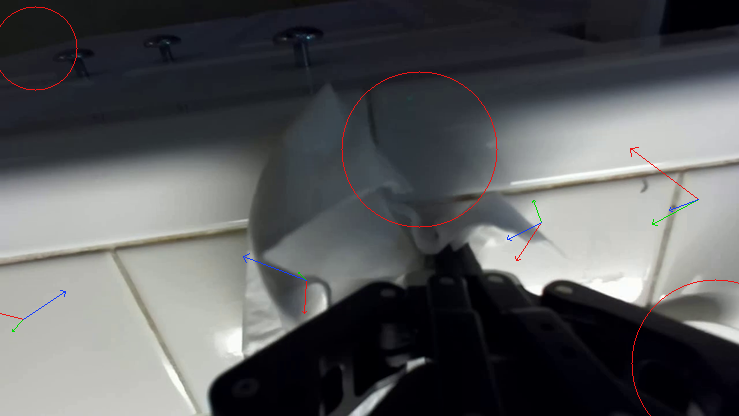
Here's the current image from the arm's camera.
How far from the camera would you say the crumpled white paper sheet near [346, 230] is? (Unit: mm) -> Around 151 millimetres.
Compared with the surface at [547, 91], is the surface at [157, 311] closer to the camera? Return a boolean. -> False
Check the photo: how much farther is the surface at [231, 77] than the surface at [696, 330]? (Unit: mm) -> Around 169 millimetres.
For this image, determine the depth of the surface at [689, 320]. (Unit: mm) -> Around 199 millimetres.
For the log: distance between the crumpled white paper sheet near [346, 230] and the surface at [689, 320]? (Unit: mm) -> Around 171 millimetres.
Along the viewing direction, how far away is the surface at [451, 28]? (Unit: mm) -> Around 332 millimetres.
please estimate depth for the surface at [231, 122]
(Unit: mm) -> Around 149 millimetres.
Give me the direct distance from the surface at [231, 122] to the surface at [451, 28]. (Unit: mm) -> Around 242 millimetres.
